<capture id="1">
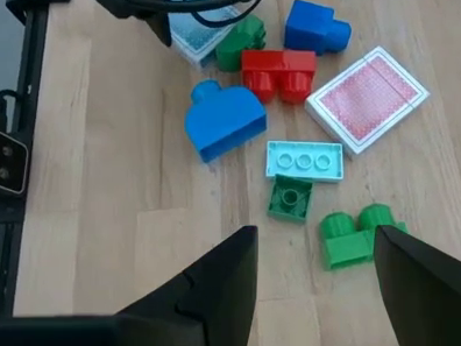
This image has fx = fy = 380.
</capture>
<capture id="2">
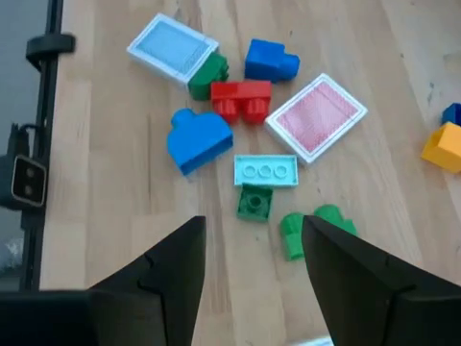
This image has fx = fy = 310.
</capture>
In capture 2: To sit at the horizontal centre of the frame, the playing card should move left.
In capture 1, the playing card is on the right.
